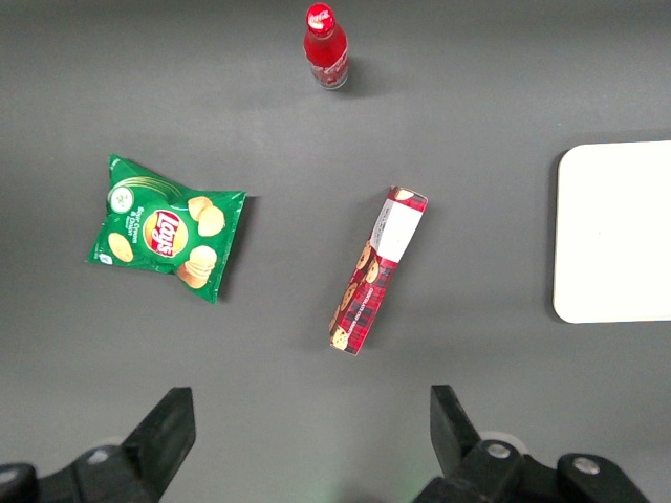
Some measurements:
Q: which of the spot at pixel [131, 457] and the spot at pixel [391, 99] does the camera see from farther away
Answer in a sentence.
A: Between the spot at pixel [131, 457] and the spot at pixel [391, 99], the object deeper in the scene is the spot at pixel [391, 99].
Q: How far back from the lens is the spot at pixel [505, 296]? Tell me briefly.
A: The depth of the spot at pixel [505, 296] is 24.5 inches.
Q: Could you estimate how far the spot at pixel [362, 281] is from the camera? Answer in a sentence.
A: The distance from the camera to the spot at pixel [362, 281] comes out to 21.6 inches.
Q: please estimate depth for the spot at pixel [531, 341]
Answer in a sentence.
A: The camera sees the spot at pixel [531, 341] at a depth of 24.9 inches.
Q: Can you tell how far the spot at pixel [281, 369] is from the camera? Answer in a sentence.
A: The scene depth at the spot at pixel [281, 369] is 25.5 inches.
Q: Tell me the distance from the camera to the spot at pixel [438, 331]. Answer in a sentence.
A: Seen from the camera, the spot at pixel [438, 331] lies at a depth of 25.3 inches.
